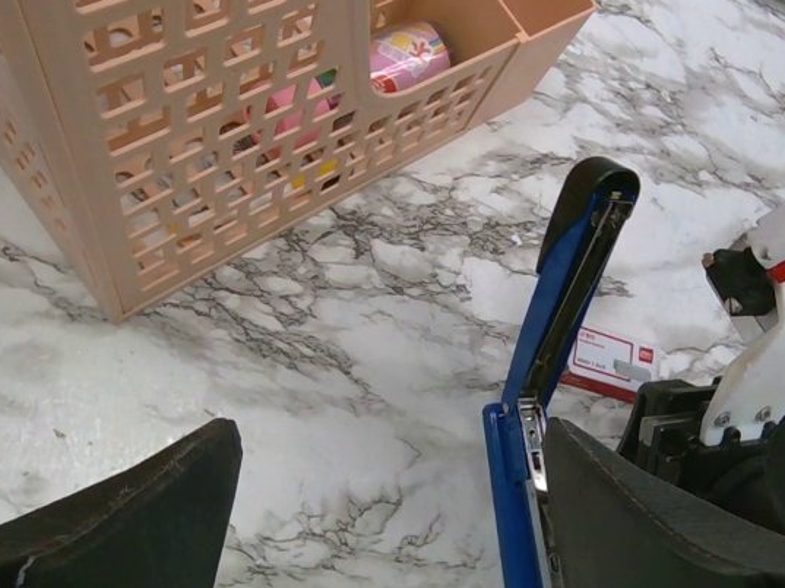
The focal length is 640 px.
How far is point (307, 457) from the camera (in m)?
0.339
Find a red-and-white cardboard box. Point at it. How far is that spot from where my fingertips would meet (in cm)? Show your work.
Where the fingertips would meet: pixel (389, 433), depth ≈ 14.9 cm
Red-and-white cardboard box: pixel (614, 363), depth ≈ 40.0 cm
Ahead = object depth - fingertip depth = 40.0 - 14.9 = 25.1 cm
Right of the fingertips ≈ 13.0 cm
Down from the fingertips ≈ -1.2 cm
Distance = sqrt(ahead^2 + right^2 + down^2) = sqrt(25.1^2 + 13.0^2 + (-1.2)^2) = 28.3 cm
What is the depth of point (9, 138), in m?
0.255
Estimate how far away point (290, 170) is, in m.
0.308
